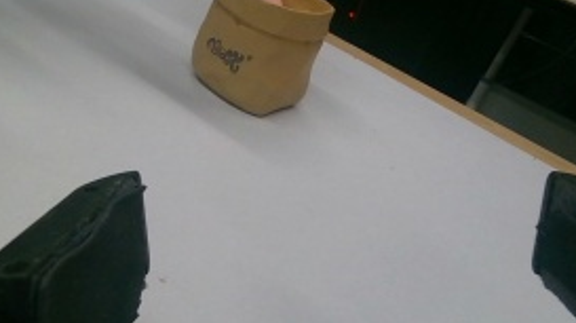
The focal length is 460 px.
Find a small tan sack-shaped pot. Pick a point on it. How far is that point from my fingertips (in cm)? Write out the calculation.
Where the fingertips would meet: pixel (339, 189), depth ≈ 11.2 cm
Small tan sack-shaped pot: pixel (258, 41), depth ≈ 28.5 cm
Ahead = object depth − fingertip depth = 28.5 − 11.2 = 17.3 cm
Right of the fingertips ≈ -3.6 cm
Down from the fingertips ≈ -8.2 cm
Distance = √(ahead² + right² + down²) = √(17.3² + (-3.6)² + (-8.2)²) = 19.5 cm
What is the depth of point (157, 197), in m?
0.220
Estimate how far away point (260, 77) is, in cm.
29.6
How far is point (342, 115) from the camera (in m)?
0.360
